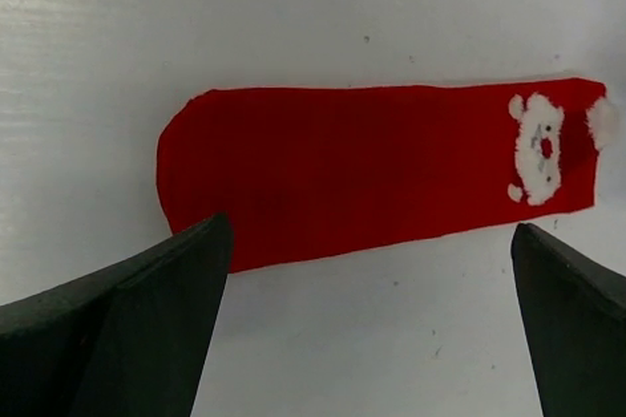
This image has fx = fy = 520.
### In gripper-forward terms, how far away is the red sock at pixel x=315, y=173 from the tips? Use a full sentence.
In the gripper's forward direction, the gap from the tips to the red sock measures 68mm.

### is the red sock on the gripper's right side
no

